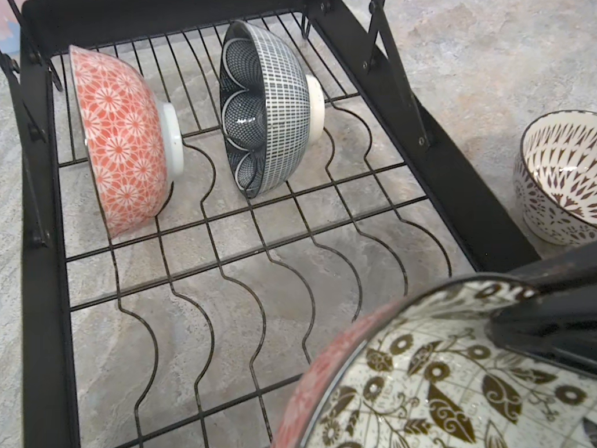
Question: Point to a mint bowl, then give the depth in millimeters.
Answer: no mint bowl visible

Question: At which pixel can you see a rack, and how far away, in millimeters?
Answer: column 44, row 302, 212 mm

